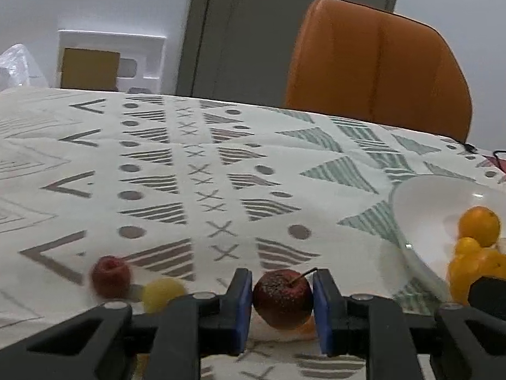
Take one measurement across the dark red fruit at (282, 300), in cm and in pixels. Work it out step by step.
Real span ≈ 2.2 cm
Edges: (279, 269), (285, 331)
Span in the image = √((285 − 279)² + (331 − 269)²) = 62 px
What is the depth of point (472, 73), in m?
1.252
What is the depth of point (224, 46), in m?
1.619
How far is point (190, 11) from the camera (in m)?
1.505
